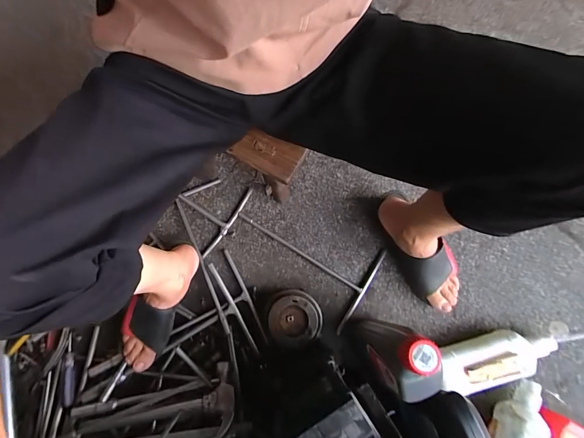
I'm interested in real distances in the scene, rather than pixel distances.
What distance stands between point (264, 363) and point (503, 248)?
52.2 cm

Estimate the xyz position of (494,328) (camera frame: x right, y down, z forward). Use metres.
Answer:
(0.372, 0.205, 0.651)

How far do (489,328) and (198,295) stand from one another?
0.561 meters

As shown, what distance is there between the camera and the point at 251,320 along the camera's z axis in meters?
0.637

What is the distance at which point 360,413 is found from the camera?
395mm

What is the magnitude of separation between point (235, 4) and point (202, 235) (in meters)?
0.508

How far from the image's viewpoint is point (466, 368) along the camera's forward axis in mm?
601

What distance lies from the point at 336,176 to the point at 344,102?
0.320 m

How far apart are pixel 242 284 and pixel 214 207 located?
0.171 m

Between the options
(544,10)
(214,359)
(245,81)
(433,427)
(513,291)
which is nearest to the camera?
(245,81)

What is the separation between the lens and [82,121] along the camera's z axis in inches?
11.31

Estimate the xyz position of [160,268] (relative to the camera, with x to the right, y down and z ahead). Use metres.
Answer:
(-0.207, 0.077, 0.498)

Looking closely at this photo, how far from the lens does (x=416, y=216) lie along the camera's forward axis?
540mm

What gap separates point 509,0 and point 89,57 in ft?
3.248

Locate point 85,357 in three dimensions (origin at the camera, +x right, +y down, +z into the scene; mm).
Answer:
(-399, 267, 604)

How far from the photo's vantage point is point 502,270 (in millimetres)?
690

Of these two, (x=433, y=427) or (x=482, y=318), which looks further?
(x=482, y=318)

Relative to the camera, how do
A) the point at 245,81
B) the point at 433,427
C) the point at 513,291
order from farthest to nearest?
the point at 513,291, the point at 433,427, the point at 245,81

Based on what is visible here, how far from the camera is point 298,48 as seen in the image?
35.7cm

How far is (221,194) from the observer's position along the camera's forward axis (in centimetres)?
69.2

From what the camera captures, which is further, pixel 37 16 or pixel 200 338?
pixel 37 16

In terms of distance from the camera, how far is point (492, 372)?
2.110ft

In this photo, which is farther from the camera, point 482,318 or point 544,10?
point 544,10
